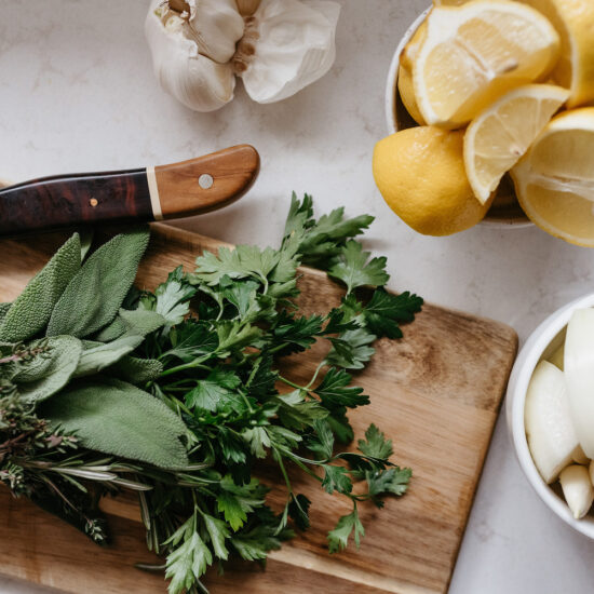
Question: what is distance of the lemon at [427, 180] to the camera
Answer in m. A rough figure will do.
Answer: 0.45

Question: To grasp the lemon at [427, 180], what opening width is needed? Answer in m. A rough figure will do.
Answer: 0.06

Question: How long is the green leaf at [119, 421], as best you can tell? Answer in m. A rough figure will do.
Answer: 0.07

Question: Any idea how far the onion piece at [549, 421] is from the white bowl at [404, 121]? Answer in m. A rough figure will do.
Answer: 0.17

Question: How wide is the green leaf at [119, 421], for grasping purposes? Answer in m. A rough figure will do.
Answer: 0.03

